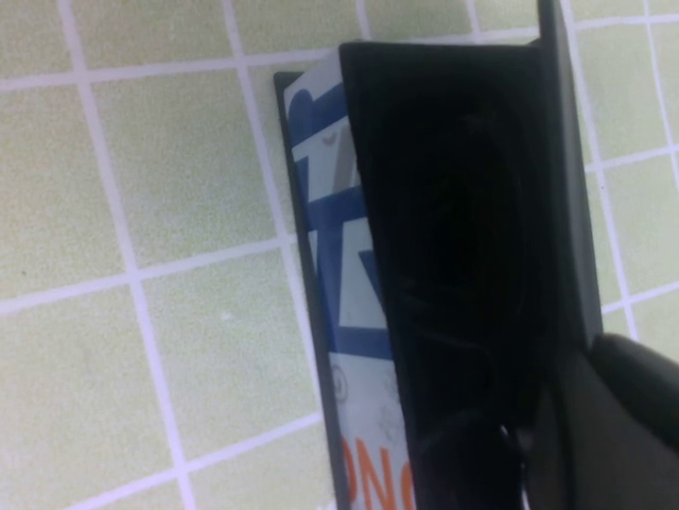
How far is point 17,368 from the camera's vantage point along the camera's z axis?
0.465ft

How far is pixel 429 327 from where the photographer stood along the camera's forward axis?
136 millimetres

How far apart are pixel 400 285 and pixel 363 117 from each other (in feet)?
0.12

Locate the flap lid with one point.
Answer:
(568, 191)

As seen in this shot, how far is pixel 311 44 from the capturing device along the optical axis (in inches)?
6.99

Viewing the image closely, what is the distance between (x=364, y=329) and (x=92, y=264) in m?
0.07

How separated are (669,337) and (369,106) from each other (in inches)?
5.85

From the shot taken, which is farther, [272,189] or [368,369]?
[272,189]

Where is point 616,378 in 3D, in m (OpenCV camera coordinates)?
(0.043, 0.017, 0.100)

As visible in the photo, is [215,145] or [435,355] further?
[215,145]

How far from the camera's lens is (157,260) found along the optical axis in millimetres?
156

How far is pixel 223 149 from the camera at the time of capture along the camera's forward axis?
164mm

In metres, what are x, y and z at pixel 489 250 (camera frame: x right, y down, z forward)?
(0.034, -0.004, 0.146)

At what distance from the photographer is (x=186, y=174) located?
0.525ft

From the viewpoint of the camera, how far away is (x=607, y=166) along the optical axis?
21.6cm

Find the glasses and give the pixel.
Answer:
(446, 267)

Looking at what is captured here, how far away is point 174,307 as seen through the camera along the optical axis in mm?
157

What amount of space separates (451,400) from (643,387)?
0.139 feet

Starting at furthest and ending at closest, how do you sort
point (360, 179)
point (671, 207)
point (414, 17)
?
point (671, 207) → point (414, 17) → point (360, 179)
